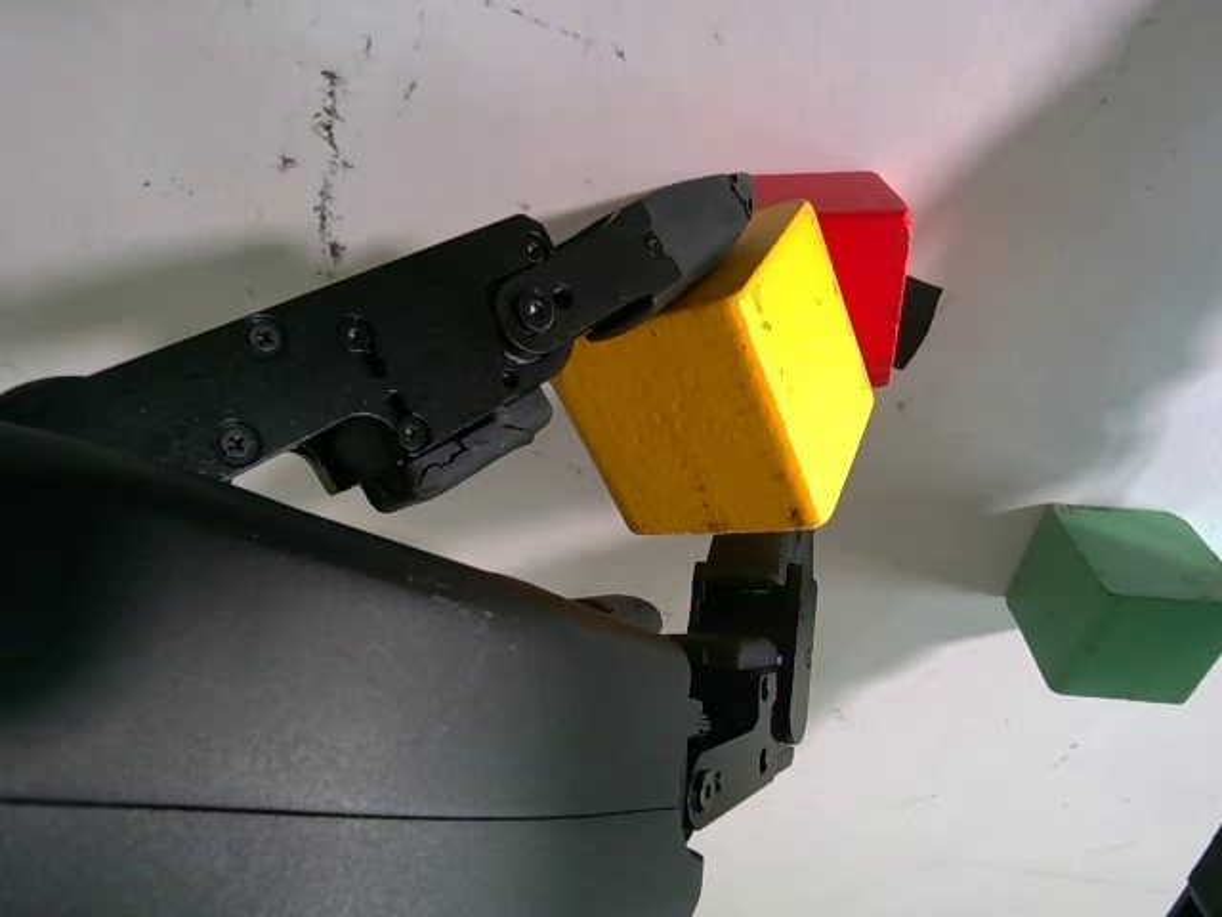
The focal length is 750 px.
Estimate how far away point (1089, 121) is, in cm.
20.7
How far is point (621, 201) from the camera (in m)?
0.226
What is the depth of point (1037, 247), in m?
0.225
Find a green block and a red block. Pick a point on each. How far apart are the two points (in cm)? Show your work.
Green block: pixel (1117, 600), depth ≈ 23.3 cm
Red block: pixel (863, 245), depth ≈ 18.3 cm
Gap across the image ≈ 13.6 cm
Depth gap = 23.3 - 18.3 = 5.0 cm
Total distance = sqrt(gap across the image^2 + depth gap^2) = sqrt(13.6^2 + 5.0^2) = 14.5 cm
